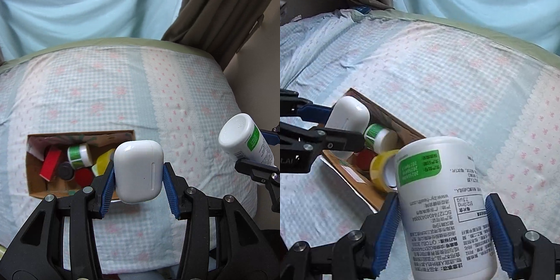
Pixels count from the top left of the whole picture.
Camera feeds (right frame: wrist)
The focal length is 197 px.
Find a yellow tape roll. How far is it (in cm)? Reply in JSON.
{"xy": [381, 169], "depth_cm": 37.2}
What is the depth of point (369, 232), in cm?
7.8
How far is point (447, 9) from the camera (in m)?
0.900
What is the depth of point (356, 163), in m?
0.455
